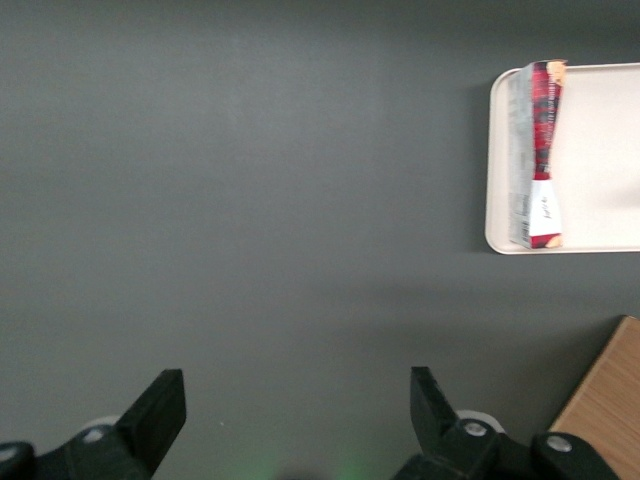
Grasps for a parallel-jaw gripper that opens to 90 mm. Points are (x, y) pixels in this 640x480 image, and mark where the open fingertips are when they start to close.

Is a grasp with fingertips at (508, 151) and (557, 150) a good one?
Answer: Yes

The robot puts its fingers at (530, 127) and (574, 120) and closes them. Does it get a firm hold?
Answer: No

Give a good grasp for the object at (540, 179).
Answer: [[508, 162], [557, 150]]

